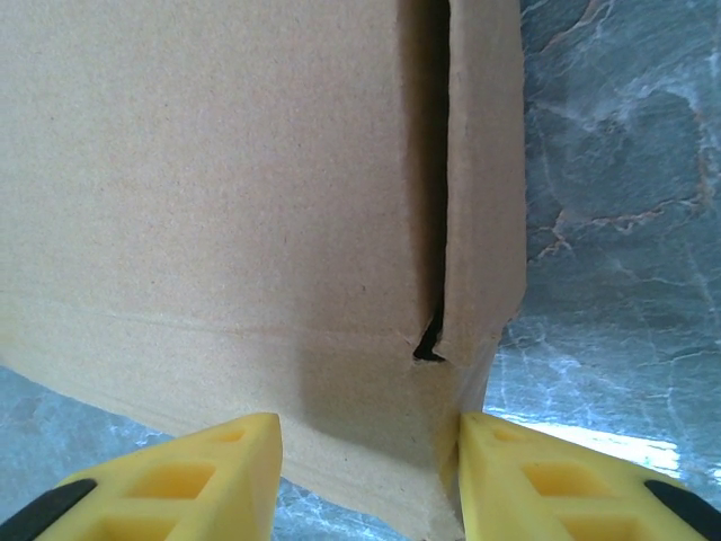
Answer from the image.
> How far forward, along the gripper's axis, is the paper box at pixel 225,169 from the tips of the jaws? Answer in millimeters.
32 mm
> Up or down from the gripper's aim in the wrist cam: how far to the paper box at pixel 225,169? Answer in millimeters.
48 mm up
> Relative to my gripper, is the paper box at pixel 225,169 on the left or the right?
left
